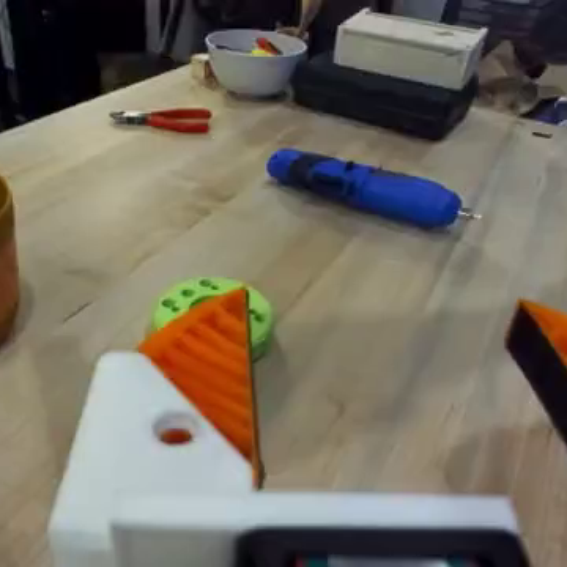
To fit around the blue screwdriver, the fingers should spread 4.2cm.
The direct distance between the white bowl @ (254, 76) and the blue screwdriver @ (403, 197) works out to 36.9cm.
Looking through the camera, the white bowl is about 82.6cm away.
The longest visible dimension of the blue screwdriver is 23.2cm.
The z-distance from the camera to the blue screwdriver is 56.5cm.
